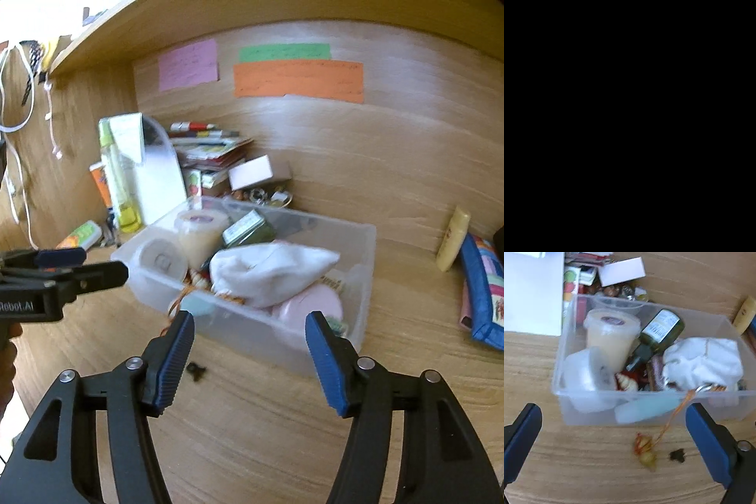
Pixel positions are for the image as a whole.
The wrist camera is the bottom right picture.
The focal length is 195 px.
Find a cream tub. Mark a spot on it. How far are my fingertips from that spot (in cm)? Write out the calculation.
Where the fingertips would meet: pixel (613, 403), depth ≈ 13.1 cm
Cream tub: pixel (611, 338), depth ≈ 21.3 cm
Ahead = object depth − fingertip depth = 21.3 − 13.1 = 8.2 cm
Right of the fingertips ≈ -0.3 cm
Down from the fingertips ≈ -5.1 cm
Total distance = √(ahead² + right² + down²) = √(8.2² + (-0.3)² + (-5.1)²) = 9.7 cm
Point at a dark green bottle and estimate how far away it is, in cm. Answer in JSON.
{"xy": [659, 335], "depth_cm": 22.7}
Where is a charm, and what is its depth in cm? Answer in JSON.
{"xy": [646, 452], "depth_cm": 17.9}
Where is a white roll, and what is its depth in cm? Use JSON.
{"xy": [587, 372], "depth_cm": 16.8}
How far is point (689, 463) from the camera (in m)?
0.187
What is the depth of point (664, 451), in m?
0.196
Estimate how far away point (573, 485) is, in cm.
15.4
